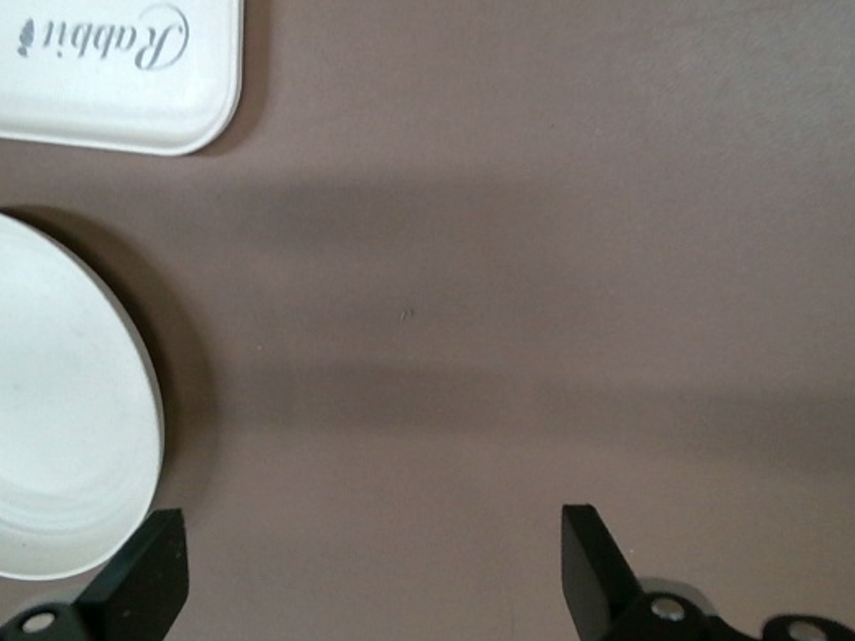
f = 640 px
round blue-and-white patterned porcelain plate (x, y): No round blue-and-white patterned porcelain plate in this image
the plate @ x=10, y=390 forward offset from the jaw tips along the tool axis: 6.7 inches
